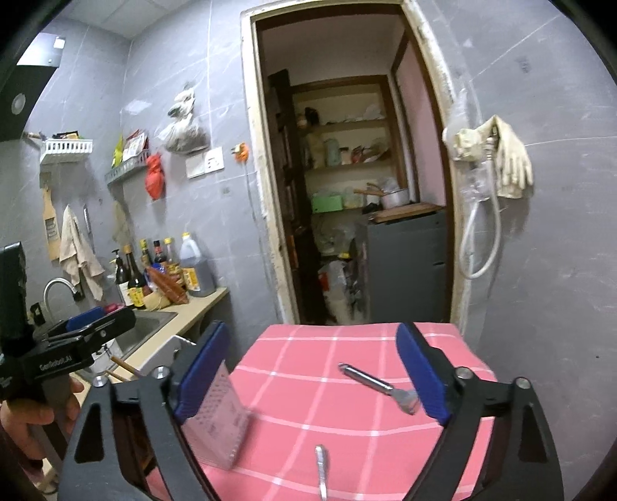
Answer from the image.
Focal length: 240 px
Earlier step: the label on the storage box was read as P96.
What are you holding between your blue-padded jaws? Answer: Nothing.
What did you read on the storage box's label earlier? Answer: The storage box's label read P96.
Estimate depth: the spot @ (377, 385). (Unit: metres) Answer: 0.338
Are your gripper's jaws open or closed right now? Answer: The gripper's jaws are open.
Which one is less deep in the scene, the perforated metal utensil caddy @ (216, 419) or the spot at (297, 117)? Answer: perforated metal utensil caddy @ (216, 419)
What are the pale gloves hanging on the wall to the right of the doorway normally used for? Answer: They are normally worn to protect the hands during chores such as washing or cleaning.
